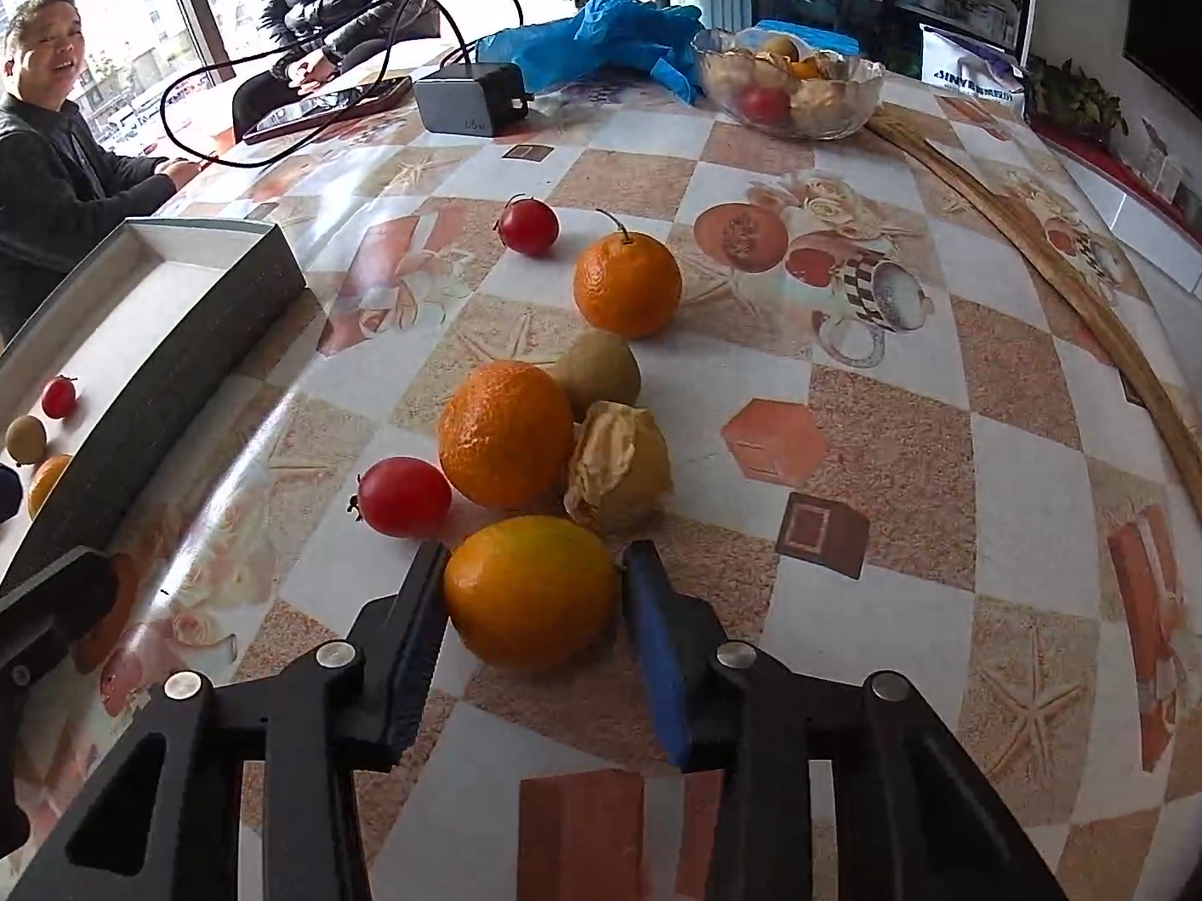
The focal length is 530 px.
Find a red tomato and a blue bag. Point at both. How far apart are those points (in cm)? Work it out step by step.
Red tomato: pixel (405, 496), depth ~ 13.1 cm
Blue bag: pixel (601, 39), depth ~ 29.0 cm
Gap across the image ~ 29.1 cm
Depth gap = 29.0 - 13.1 = 15.9 cm
Total distance = sqrt(gap across the image**2 + depth gap**2) = sqrt(29.1**2 + 15.9**2) = 33.2 cm
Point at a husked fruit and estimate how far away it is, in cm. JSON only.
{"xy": [618, 469], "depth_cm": 11.8}
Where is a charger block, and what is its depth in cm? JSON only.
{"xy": [469, 99], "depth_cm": 27.5}
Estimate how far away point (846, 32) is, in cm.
108.0
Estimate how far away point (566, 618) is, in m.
0.102
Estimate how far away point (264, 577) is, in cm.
13.8
